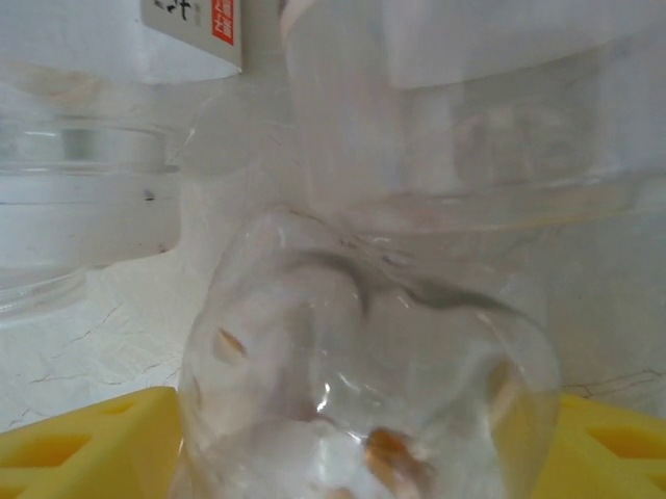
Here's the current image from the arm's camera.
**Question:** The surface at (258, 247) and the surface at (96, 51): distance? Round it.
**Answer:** It comes to 9 centimeters.

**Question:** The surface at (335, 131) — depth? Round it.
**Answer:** Around 10 centimeters.

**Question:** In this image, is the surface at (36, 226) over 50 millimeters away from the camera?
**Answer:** yes

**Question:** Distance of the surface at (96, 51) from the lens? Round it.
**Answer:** The depth is 13 centimeters.

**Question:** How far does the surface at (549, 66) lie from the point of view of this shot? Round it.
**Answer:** About 8 centimeters.

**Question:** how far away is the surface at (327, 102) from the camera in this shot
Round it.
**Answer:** It's roughly 10 centimeters from the lens.

